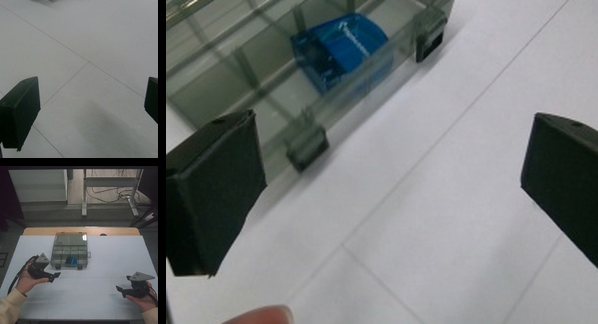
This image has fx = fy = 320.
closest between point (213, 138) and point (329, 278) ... Point (213, 138).
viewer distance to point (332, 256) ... 18.5 centimeters.
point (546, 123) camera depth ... 8.9 centimeters.
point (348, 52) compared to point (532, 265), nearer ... Point (532, 265).
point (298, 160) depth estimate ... 18.6 centimeters.
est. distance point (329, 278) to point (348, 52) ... 14.5 centimeters.
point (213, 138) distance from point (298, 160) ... 11.0 centimeters.
